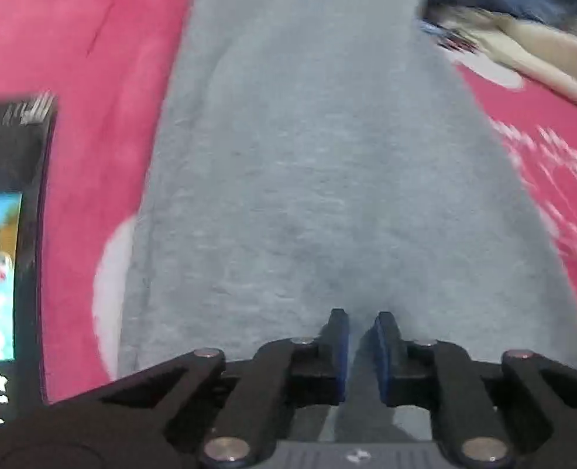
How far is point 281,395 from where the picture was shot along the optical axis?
8.0cm

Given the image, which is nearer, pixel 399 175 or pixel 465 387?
pixel 465 387

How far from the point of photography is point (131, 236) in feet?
0.55

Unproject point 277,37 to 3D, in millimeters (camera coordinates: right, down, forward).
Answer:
(-10, -123, 254)

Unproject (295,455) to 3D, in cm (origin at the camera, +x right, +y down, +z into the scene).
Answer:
(0.0, 3.4, 6.2)

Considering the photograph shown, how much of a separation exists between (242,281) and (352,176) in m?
0.07

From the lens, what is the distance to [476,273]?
0.566 feet

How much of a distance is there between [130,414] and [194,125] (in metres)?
0.16

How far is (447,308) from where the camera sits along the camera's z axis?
0.16 m

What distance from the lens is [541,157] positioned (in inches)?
11.33

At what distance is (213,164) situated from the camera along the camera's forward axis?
0.19 m

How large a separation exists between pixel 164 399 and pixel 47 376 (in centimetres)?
7.6

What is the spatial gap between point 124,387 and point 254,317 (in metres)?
0.07

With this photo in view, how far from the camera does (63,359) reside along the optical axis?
129mm

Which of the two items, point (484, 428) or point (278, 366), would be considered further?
point (278, 366)

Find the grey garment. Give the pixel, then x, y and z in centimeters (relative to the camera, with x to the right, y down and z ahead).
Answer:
(330, 147), at (1.9, -4.1, 20.4)

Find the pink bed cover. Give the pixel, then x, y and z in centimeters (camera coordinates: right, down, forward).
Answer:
(61,24), at (-17.1, -14.7, 25.9)

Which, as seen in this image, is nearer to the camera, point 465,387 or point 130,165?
point 465,387

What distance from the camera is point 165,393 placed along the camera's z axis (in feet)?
0.28
